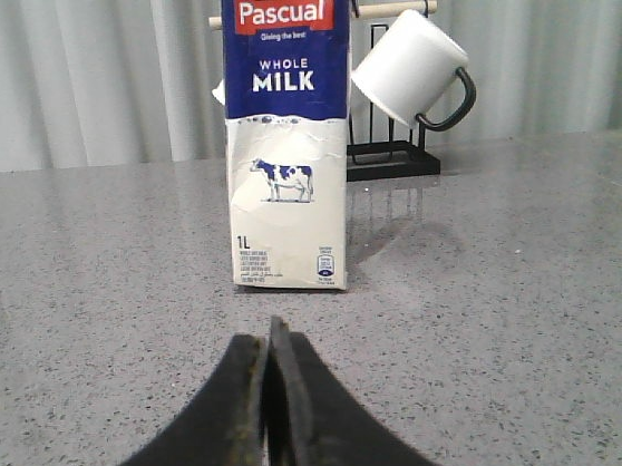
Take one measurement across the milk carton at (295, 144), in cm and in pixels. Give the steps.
Physical size: about 7.1 cm
Edges: (226, 144), (346, 144)
Size in the image = 346 - 226 = 120 px
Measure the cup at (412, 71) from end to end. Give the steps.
Physical size: about 11.4 cm
Edges: (377, 42), (465, 114)
Size in the image = sqrt((465 - 377)^2 + (114 - 42)^2) = 114 px
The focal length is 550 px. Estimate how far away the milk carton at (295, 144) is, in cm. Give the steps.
Depth = focal length * physical size / size in the image = 550 * 7.1 / 120 = 32.5 cm
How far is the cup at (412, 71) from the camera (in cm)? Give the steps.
Depth = focal length * physical size / size in the image = 550 * 11.4 / 114 = 55.0 cm
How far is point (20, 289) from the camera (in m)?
0.400
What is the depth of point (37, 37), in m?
0.711
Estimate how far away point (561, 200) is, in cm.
50.3
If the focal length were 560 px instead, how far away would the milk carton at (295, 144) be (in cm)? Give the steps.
Depth = focal length * physical size / size in the image = 560 * 7.1 / 120 = 33.1 cm
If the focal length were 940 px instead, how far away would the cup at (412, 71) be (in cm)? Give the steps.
Depth = focal length * physical size / size in the image = 940 * 11.4 / 114 = 94.0 cm
